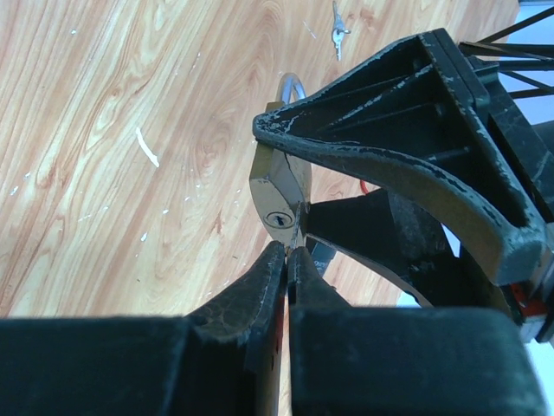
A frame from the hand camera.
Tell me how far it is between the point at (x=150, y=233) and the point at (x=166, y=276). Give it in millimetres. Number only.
46
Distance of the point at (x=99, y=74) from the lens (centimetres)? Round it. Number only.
25
